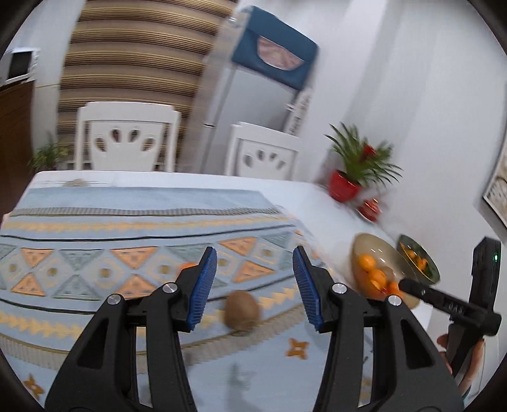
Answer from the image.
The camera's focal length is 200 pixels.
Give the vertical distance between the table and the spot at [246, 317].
1.6 inches
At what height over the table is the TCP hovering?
6.9 inches
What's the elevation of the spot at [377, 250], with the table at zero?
1.2 inches
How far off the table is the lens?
10.7 inches
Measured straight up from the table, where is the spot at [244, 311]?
1.8 inches
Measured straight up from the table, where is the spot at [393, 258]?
1.5 inches
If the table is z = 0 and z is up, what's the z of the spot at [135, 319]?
7.3 inches
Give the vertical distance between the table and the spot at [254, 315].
1.7 inches
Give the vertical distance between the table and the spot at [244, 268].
0.0 inches
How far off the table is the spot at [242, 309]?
1.8 inches
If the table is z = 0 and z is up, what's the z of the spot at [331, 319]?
8.4 inches
